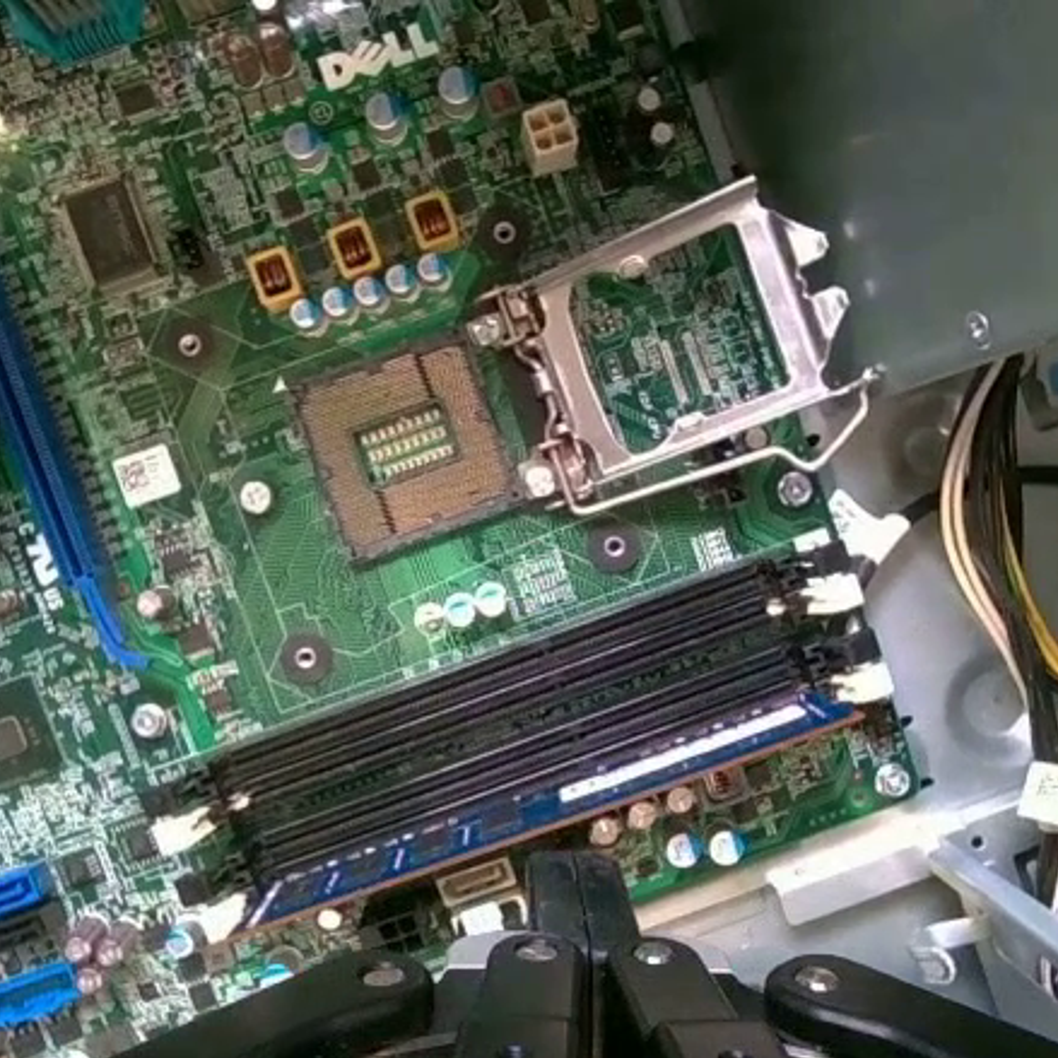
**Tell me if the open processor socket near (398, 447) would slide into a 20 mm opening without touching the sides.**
no

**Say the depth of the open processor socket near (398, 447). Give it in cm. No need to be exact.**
approx. 21 cm

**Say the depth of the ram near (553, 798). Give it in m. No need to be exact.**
approx. 0.20 m

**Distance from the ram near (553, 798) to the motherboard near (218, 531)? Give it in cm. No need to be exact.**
approx. 10 cm

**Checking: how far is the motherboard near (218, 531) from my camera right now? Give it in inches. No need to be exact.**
approx. 8 in

